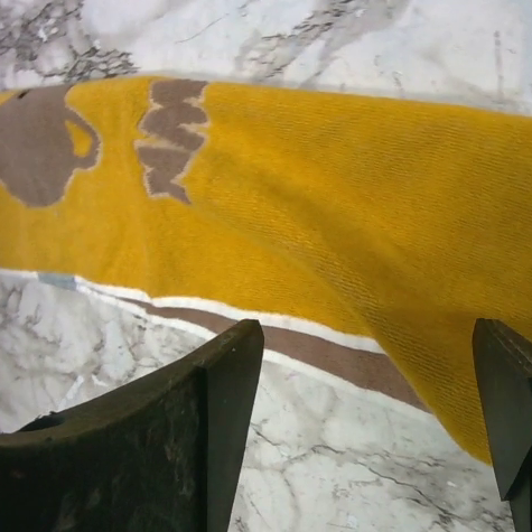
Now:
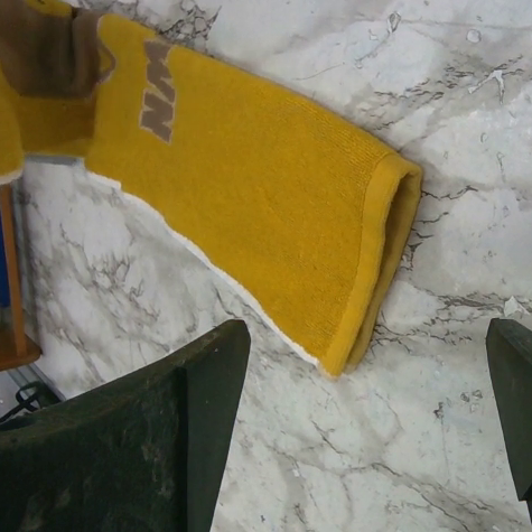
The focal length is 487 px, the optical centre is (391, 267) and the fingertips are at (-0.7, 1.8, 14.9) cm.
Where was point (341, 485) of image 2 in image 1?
[282, 482]
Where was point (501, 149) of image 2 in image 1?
[397, 68]
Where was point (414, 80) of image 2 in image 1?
[301, 15]
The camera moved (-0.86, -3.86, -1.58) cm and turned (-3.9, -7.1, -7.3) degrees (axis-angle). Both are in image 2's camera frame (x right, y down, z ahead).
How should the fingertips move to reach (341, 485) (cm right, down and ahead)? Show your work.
Match in image 1: (282, 482)
Lens distortion: small
Corrected for the turn = (282, 482) rotated by (3.9, 7.1, 7.3) degrees = (323, 428)
Shift in y = 428 - 485 = -57 px
Pixels from centre = 428 - 267 = 161 px
Depth = (focal length × move down - pixels from centre × move ahead) / shift = (487 × (-3.86) - 161 × (-1.58)) / (-57) = (-1879.82 - (-254.38)) / (-57) = -1625.44 / (-57) = 28.5 cm
Right of the camera = (x - centre x) × depth / focal length = (341 - 391) × 28.5 / 487 = -2.9 cm
Down from the camera = (y - centre y) × depth / focal length = (485 - 267) × 28.5 / 487 = 12.8 cm
From the fingertips = (right, down, depth) - fingertips = (-2.9, 12.8, 28.5) - (-0.7, 1.8, 14.9) = (-2.2, 11.0, 13.6) cm
Would closing now pinch that exact spot? no
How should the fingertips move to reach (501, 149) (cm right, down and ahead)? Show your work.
Match in image 1: (397, 68)
Lens distortion: small
Corrected for the turn = (397, 68) rotated by (3.9, 7.1, 7.3) degrees = (487, 32)
Shift in y = 32 - 149 = -117 px
Pixels from centre = 32 - 267 = -235 px
Depth = (focal length × move down - pixels from centre × move ahead) / shift = (487 × (-3.86) - (-235) × (-1.58)) / (-117) = (-1879.82 - 371.3) / (-117) = -2251.12 / (-117) = 19.2 cm
Right of the camera = (x - centre x) × depth / focal length = (501 - 391) × 19.2 / 487 = 4.3 cm
Down from the camera = (y - centre y) × depth / focal length = (149 - 267) × 19.2 / 487 = -4.7 cm
From the fingertips = (right, down, depth) - fingertips = (4.3, -4.7, 19.2) - (-0.7, 1.8, 14.9) = (5.0, -6.5, 4.3) cm
Would closing now pinch that exact spot? no
